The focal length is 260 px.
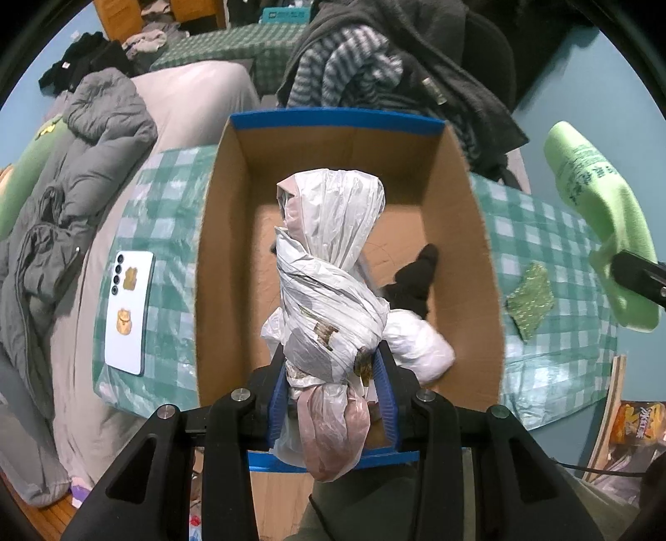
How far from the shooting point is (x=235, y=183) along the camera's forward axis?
0.791 feet

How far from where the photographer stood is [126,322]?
0.25 m

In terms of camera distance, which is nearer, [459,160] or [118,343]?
[459,160]

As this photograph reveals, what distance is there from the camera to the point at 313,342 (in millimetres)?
93

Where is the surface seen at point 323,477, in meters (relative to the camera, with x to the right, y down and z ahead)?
(-0.004, 0.090, 0.091)

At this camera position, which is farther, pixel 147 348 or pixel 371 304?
pixel 147 348

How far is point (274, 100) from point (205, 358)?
1.54m

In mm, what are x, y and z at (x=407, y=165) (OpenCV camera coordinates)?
(95, -144, 286)

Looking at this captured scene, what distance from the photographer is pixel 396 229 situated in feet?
0.98

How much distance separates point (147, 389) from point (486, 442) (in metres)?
0.34

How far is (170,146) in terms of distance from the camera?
0.60m

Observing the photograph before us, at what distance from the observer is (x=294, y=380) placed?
97 millimetres

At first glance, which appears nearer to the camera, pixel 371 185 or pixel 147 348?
pixel 371 185

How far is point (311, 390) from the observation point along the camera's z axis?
0.10 metres

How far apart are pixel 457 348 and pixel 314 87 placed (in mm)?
451

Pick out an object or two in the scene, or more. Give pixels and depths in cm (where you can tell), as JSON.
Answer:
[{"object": "snack bag", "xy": [633, 420]}, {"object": "open cardboard box", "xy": [225, 233], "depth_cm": 22.1}, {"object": "white phone", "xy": [127, 308], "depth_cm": 25.2}, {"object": "white plastic bag", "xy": [416, 341], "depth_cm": 20.1}]

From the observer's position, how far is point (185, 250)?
0.916 feet

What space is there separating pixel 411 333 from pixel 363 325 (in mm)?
118
